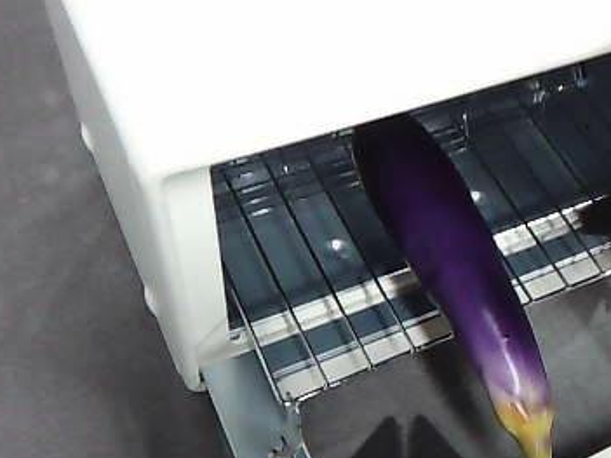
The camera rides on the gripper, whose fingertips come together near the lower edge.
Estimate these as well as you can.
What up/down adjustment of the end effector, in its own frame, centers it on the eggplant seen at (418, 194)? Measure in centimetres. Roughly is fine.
down: 4 centimetres

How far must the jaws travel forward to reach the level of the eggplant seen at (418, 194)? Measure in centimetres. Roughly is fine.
27 centimetres

